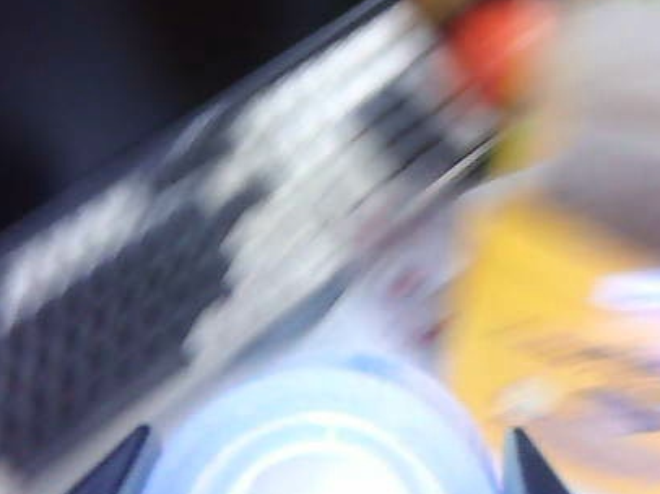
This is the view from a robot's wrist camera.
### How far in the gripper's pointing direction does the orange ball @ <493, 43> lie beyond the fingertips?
Roughly 389 mm.

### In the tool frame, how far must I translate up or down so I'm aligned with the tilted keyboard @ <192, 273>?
Move the gripper 221 mm down.

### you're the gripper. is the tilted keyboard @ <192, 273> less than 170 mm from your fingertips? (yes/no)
No.

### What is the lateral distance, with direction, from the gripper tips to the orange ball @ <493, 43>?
From here, 66 mm right.

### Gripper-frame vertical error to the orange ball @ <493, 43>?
It's 96 mm down in the gripper's frame.

